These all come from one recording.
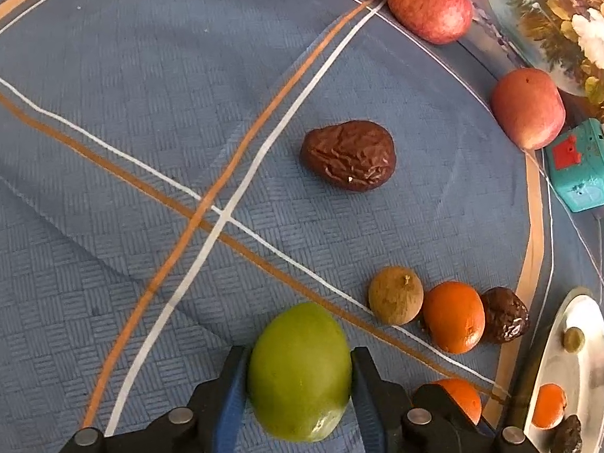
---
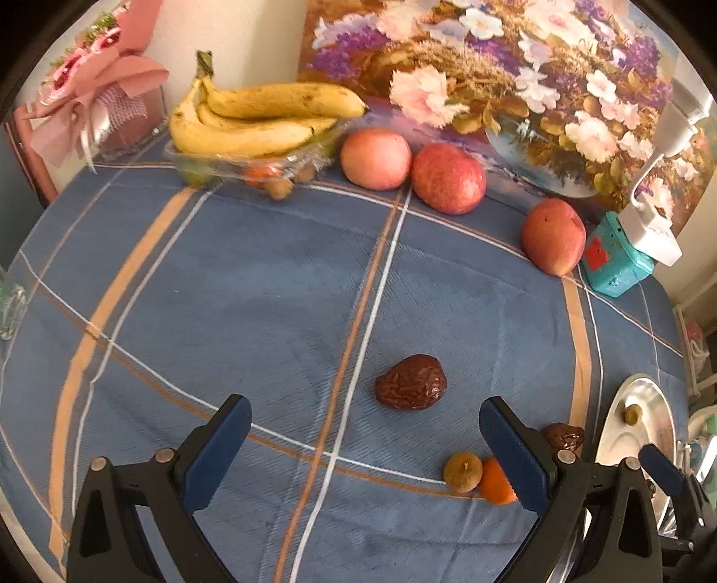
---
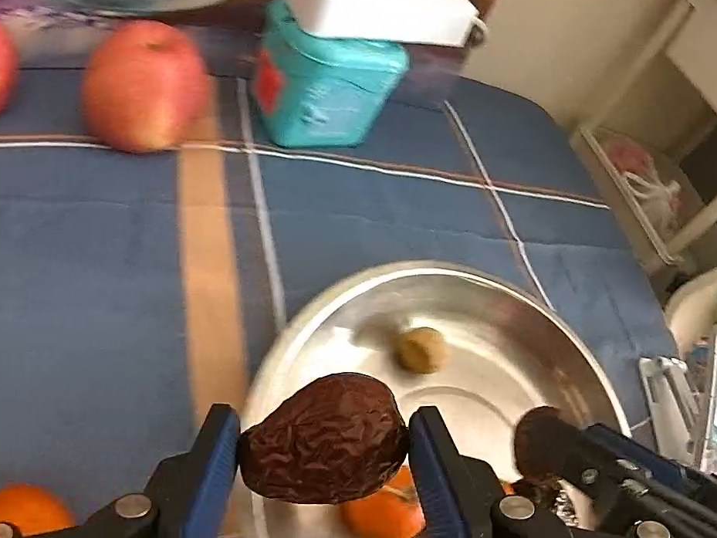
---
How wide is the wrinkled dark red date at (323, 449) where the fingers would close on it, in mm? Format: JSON {"result_mm": 41}
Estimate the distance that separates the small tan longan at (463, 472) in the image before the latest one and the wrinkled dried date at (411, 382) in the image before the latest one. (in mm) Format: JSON {"result_mm": 66}
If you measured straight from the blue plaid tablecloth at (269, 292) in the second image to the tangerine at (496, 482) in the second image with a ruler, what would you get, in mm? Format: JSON {"result_mm": 204}
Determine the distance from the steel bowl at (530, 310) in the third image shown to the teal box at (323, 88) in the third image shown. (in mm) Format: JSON {"result_mm": 181}
